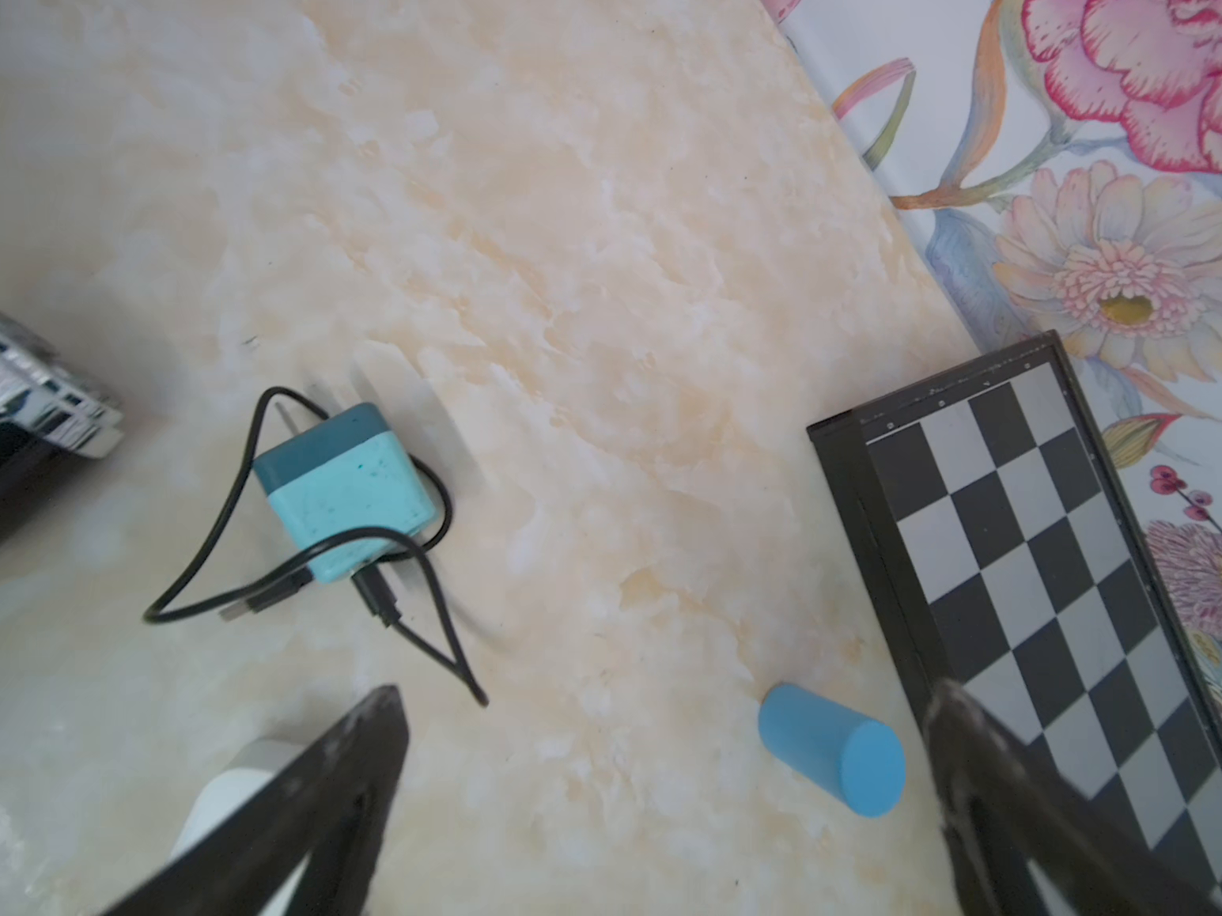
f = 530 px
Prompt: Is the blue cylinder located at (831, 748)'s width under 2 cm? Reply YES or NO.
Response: NO

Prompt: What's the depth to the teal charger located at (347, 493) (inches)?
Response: Roughly 6.9 in.

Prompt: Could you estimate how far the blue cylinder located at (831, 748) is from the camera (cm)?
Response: I'd estimate 19.7 cm.

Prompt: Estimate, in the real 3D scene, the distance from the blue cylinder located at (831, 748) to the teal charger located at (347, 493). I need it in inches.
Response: I'd say 7.5 in.

